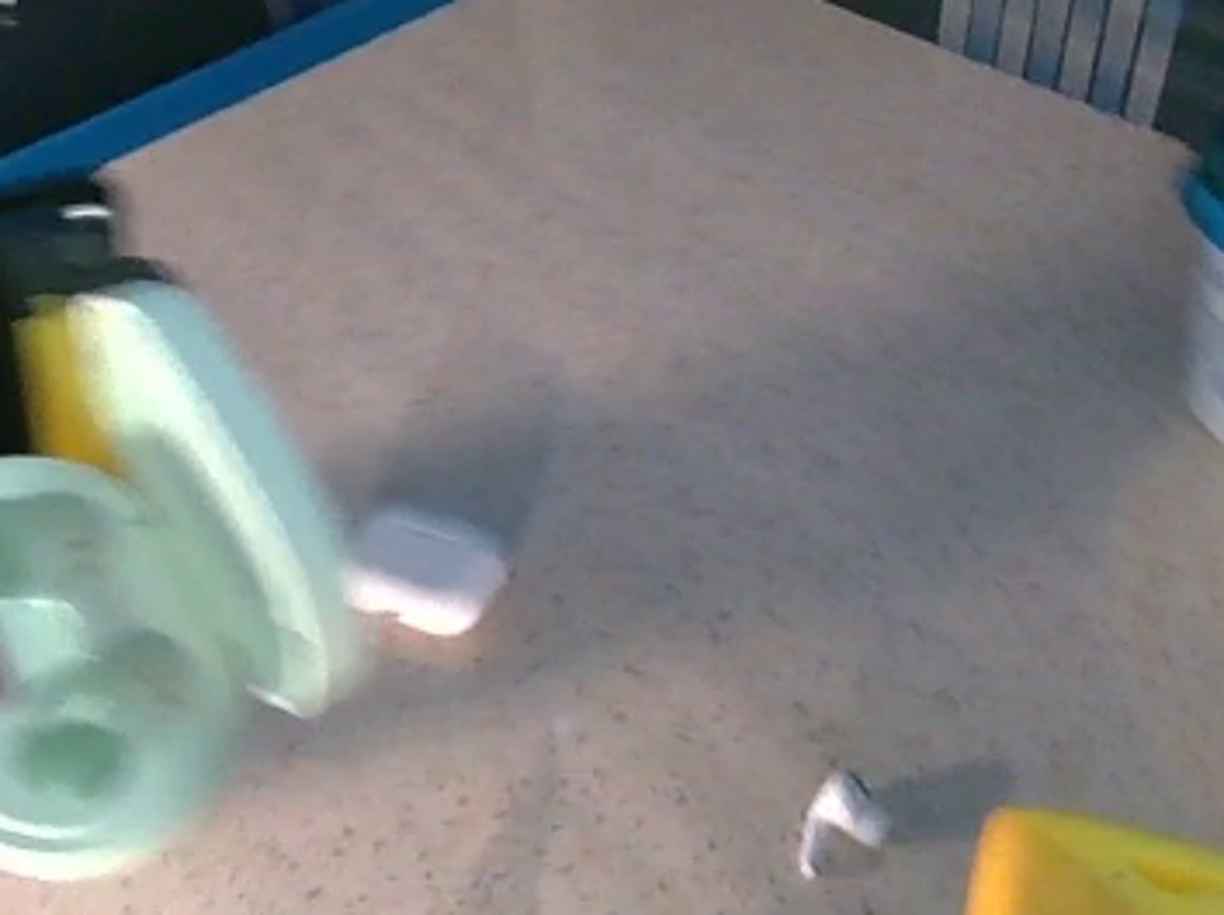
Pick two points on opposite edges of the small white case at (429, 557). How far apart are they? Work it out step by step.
Physical size ≈ 4.1 cm
Endpoints: (409, 624), (442, 518)
Size in pixels = √((442 - 409)² + (624 - 518)²) = 111 px
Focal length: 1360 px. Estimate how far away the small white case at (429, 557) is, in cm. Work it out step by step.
Depth = focal length × physical size / size in pixels = 1360 × 4.1 / 111 = 50.2 cm
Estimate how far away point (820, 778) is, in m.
0.42
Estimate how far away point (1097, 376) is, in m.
0.53
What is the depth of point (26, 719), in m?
0.16
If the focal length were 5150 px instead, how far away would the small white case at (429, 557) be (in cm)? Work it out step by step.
Depth = focal length × physical size / size in pixels = 5150 × 4.1 / 111 = 190.2 cm
